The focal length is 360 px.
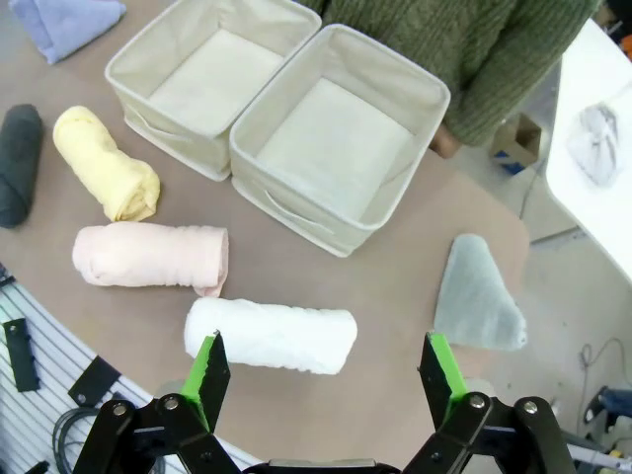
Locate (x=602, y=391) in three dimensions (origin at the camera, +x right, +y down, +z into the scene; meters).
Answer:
(1.827, 0.928, 1.627)

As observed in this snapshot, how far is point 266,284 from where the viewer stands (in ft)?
1.703

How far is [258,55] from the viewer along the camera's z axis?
59.0cm

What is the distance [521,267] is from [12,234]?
0.927m

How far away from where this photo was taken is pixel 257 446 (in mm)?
469

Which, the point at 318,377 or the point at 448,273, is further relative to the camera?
the point at 448,273

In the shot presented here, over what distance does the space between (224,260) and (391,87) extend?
0.380 m

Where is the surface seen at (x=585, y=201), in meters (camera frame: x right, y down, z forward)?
(0.663, -0.110, 0.709)

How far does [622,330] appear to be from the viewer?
1.780 m

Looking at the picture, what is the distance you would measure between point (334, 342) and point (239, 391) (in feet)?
0.536

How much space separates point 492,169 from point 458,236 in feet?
4.687

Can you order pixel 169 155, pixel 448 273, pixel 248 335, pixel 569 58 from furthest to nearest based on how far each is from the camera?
pixel 569 58
pixel 448 273
pixel 169 155
pixel 248 335

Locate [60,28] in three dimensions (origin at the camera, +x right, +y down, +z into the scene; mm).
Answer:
(-487, -415, 460)

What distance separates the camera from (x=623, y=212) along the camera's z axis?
0.747m

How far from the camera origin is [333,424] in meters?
0.496

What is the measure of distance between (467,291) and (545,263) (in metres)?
1.606

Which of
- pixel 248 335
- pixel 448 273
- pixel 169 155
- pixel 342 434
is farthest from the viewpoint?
pixel 448 273

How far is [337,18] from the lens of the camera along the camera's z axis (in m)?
0.547

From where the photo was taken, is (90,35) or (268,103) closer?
(268,103)

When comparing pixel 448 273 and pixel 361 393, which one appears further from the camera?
pixel 448 273

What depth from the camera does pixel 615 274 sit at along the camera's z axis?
184.7cm

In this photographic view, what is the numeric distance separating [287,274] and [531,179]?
6.148 feet

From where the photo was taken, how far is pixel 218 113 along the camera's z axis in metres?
0.554
